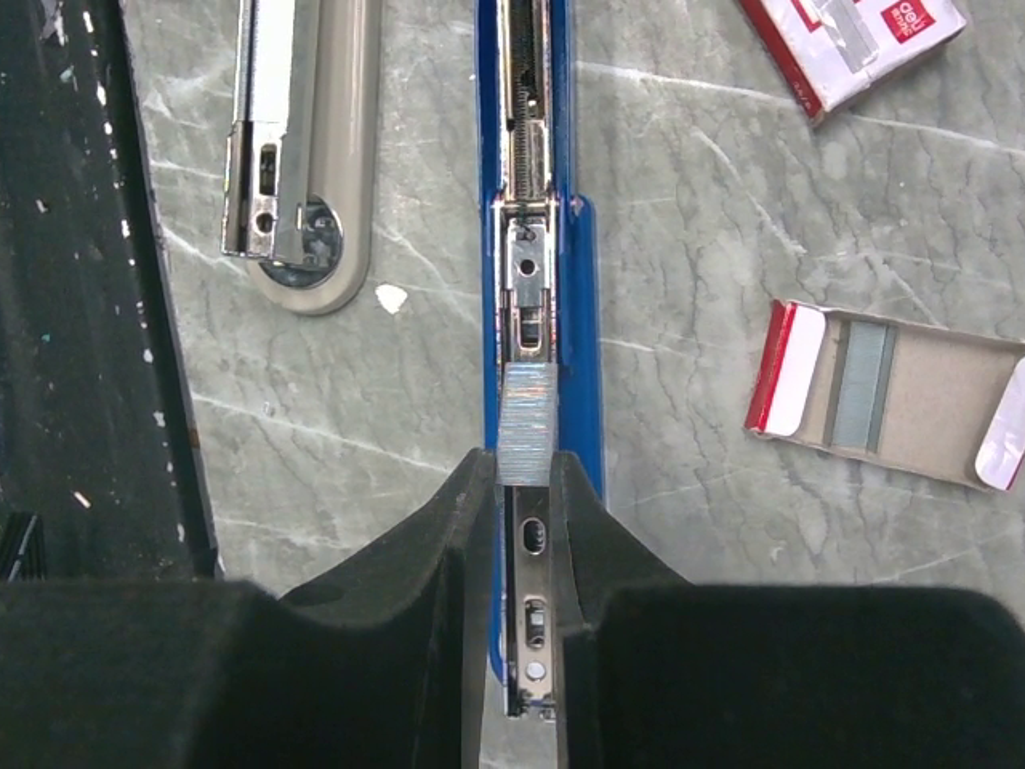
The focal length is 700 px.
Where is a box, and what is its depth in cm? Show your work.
Pixel: (907, 396)
Opposite edges: (883, 465), (917, 324)
Size in the image = sqrt((917 - 883)^2 + (465 - 324)^2) = 145 px
True size ≈ 4.1 cm
Distance = focal length * true size / size in the image = 700 * 4.1 / 145 = 19.8 cm
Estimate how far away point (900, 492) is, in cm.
19.8
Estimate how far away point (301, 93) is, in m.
0.185
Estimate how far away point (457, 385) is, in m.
0.212
